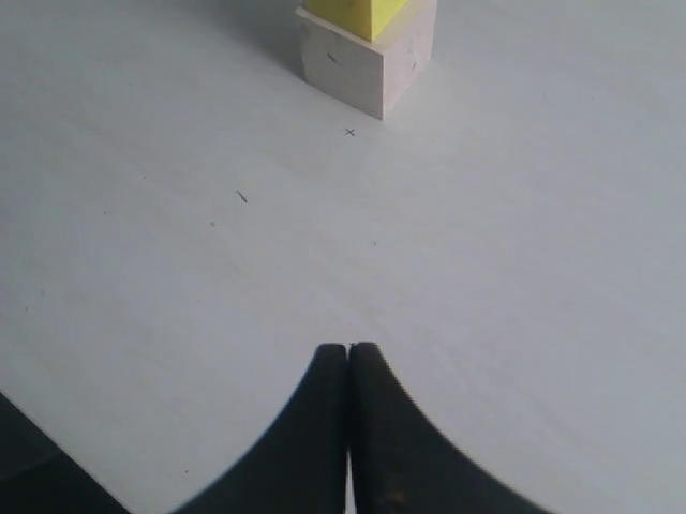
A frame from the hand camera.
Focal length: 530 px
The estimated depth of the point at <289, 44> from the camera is 49.4 centimeters.
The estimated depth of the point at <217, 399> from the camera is 36.8 centimeters.
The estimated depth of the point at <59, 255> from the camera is 42.4 centimeters.
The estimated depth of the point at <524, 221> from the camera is 40.4 centimeters.
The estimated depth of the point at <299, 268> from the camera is 40.3 centimeters.
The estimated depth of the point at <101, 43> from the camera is 51.4 centimeters.
